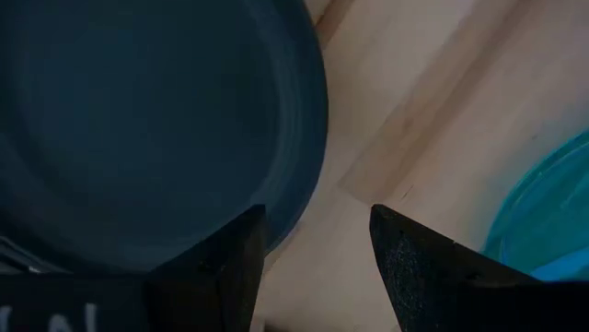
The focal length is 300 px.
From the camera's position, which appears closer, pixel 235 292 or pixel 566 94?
pixel 235 292

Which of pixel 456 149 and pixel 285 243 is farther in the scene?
pixel 285 243

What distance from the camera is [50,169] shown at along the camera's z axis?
17.1 centimetres

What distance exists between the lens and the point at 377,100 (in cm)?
15.2

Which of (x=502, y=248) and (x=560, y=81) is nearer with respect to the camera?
(x=560, y=81)

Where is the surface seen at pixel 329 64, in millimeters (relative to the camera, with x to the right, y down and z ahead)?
(16, -52, 147)

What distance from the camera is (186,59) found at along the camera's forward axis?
0.14 metres

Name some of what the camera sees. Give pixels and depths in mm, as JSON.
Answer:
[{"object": "black plate", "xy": [139, 121], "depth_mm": 157}]

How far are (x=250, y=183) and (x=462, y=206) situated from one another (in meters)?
0.12

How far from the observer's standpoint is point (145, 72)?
146 millimetres

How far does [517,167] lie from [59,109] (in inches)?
9.73

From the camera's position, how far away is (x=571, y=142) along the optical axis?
0.488 feet

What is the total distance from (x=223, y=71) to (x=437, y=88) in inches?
4.17

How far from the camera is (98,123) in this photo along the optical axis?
0.16 metres

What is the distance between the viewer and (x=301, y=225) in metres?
0.18

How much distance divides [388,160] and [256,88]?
0.262 ft

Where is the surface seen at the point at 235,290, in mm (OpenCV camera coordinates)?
(-14, 28, 69)

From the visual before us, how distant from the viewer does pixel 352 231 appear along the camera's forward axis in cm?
18.0
